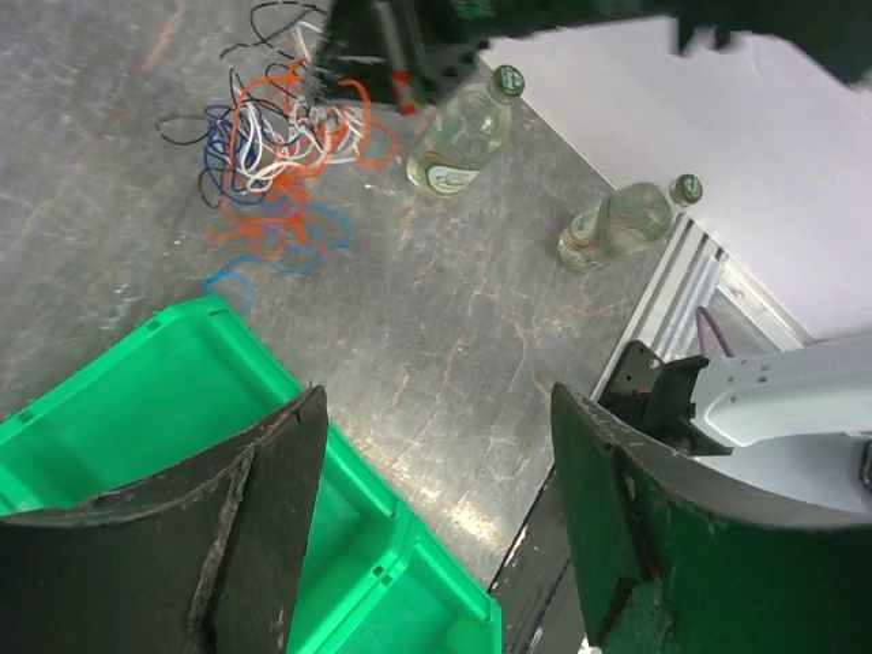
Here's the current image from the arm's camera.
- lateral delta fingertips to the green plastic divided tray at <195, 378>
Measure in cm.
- Left 19.9 centimeters
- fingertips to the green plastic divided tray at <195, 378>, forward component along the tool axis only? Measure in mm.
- 168 millimeters
